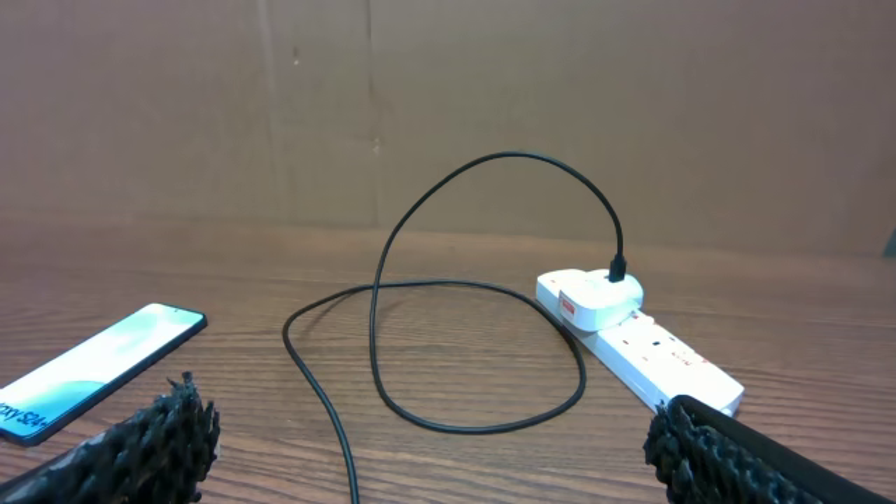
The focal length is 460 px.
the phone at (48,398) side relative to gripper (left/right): left
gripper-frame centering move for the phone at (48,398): left 0.297 meters and down 0.169 meters
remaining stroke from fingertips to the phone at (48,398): 0.186 meters
